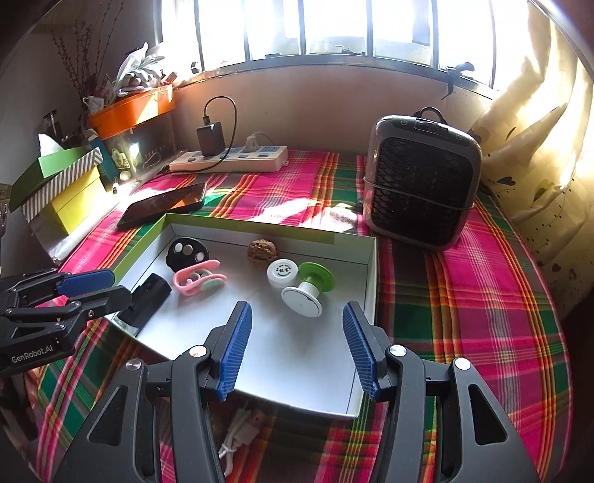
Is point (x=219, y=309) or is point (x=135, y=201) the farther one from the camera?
point (x=135, y=201)
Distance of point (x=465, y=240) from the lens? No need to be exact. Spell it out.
two hundred forty millimetres
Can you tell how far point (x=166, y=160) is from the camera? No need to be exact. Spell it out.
five hundred thirty-eight millimetres
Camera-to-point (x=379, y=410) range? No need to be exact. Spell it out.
one hundred twenty-two millimetres
